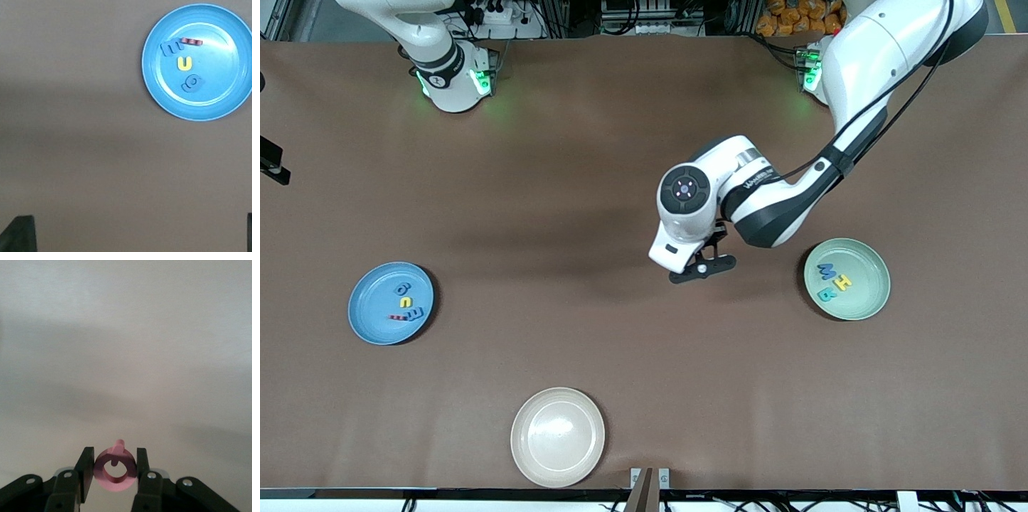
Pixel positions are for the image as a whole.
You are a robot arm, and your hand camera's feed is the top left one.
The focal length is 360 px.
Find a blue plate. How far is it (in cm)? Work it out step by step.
Position in the image: (229, 69)
Edge pixels: (200, 4), (200, 120)
Size in the image = 120 − 4 = 116 px
Actual size ≈ 19.7 cm
Depth = focal length × actual size / size in the image = 360 × 19.7 / 116 = 61.1 cm
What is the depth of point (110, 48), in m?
0.626
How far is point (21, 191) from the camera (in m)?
0.657
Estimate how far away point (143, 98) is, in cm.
63.5
